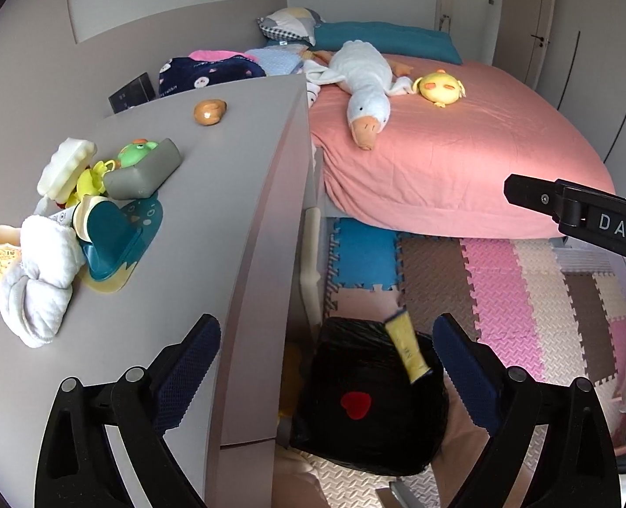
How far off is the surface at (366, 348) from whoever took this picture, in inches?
28.3

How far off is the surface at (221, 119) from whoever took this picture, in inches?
11.4

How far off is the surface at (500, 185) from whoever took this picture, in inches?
30.6

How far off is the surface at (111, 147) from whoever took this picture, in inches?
11.9

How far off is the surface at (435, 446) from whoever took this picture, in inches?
17.1

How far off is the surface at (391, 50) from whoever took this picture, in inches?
54.5

